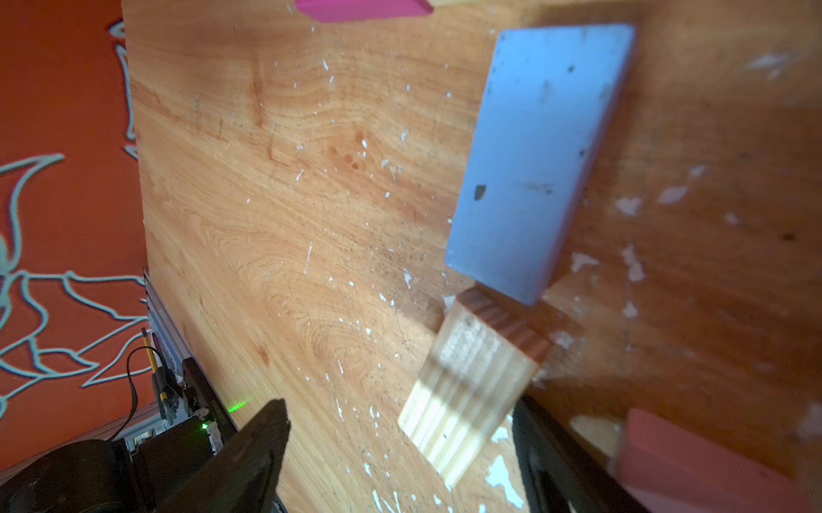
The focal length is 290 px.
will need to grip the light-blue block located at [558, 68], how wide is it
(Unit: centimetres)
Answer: Maybe 2.9cm.
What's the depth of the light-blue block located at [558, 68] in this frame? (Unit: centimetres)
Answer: Estimated at 6.6cm.
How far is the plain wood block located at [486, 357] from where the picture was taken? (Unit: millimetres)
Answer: Looks like 84mm.
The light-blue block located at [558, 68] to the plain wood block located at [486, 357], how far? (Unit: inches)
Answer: Just about 2.8in.
